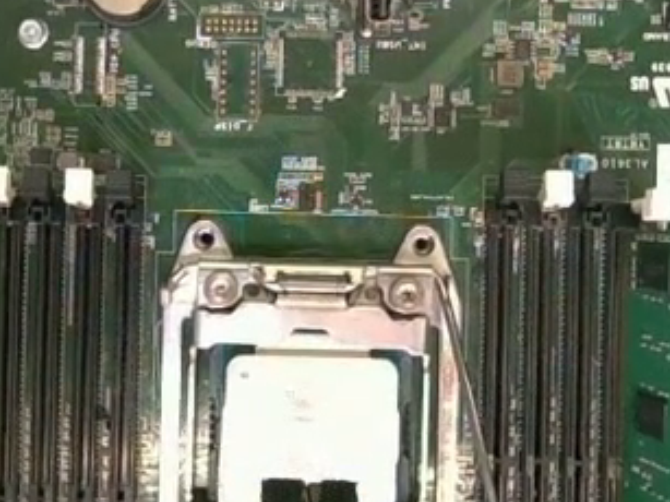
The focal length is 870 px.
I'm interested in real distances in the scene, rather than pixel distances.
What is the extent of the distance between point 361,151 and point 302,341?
0.165ft

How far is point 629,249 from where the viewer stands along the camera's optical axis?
220 millimetres

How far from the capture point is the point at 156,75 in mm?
219

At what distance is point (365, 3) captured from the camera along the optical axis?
209mm

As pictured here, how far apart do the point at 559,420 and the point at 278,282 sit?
0.079 m

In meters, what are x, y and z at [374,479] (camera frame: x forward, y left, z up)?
(0.219, -0.009, -0.056)

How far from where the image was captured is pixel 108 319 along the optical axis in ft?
0.721

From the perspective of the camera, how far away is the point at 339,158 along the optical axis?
0.223 meters

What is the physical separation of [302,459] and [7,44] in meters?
0.130

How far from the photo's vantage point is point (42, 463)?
0.722 feet

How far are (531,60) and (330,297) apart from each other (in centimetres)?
8.0

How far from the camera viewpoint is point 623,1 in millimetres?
226

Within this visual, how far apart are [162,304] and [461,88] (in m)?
0.095

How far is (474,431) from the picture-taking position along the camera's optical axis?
0.226m

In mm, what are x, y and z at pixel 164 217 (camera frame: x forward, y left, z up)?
(220, 44, 9)

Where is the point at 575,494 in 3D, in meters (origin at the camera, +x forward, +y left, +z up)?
(0.228, -0.060, -0.061)

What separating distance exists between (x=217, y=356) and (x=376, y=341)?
0.040m

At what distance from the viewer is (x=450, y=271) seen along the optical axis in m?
0.225
